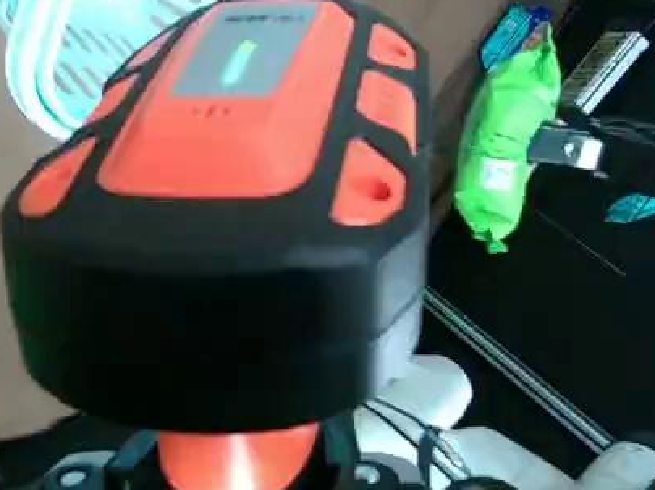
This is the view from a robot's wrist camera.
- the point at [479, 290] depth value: 1.57 m
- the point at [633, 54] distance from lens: 1.07 m
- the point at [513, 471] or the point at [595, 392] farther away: the point at [595, 392]
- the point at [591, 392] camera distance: 1.45 m
